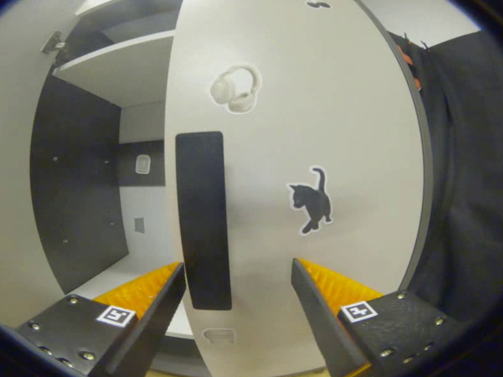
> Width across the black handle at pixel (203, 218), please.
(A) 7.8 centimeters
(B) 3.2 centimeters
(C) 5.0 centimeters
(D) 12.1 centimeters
B
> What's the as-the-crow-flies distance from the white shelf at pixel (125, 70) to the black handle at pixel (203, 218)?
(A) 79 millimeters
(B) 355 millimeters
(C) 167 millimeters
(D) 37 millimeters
B
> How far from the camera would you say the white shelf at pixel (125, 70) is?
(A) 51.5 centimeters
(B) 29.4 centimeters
B
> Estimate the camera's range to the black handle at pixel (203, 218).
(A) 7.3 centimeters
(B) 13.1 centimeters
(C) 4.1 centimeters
B
